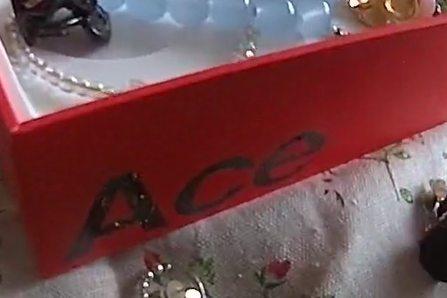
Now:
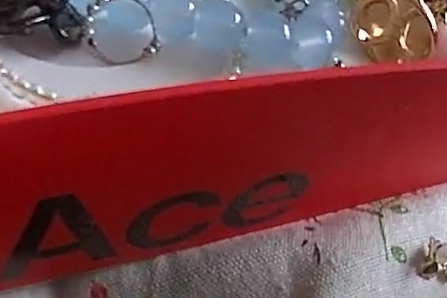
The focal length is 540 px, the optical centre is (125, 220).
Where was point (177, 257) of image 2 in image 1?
[216, 218]
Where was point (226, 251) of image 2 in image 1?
[259, 207]
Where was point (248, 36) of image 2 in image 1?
[258, 15]
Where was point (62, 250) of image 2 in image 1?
[120, 225]
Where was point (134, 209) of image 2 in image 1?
[183, 180]
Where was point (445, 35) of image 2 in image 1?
out of view
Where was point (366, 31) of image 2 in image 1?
out of view
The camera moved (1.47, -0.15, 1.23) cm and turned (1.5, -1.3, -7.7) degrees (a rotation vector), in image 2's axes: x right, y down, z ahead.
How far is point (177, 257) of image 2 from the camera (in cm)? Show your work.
In image 1: (216, 218)
Lens distortion: small
With the camera's turn undone = (216, 218) rotated by (-1.5, 1.3, 7.7) degrees = (227, 245)
Shift in x = 227 − 177 = 50 px
Pixels from centre = 227 − 125 = 102 px
Depth = (focal length × move right − pixels from centre × move ahead) ÷ shift = (540 × 1.47 − 102 × 1.23) ÷ 50 = (793.8 − 125.46) ÷ 50 = 668.34 ÷ 50 = 13.4 cm
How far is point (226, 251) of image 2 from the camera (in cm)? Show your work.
In image 1: (259, 207)
Lens distortion: small
With the camera's turn undone = (259, 207) rotated by (-1.5, 1.3, 7.7) degrees = (272, 240)
Shift in x = 272 − 226 = 46 px
Pixels from centre = 272 − 125 = 147 px
Depth = (focal length × move right − pixels from centre × move ahead) ÷ shift = (540 × 1.47 − 147 × 1.23) ÷ 46 = (793.8 − 180.81) ÷ 46 = 612.99 ÷ 46 = 13.3 cm
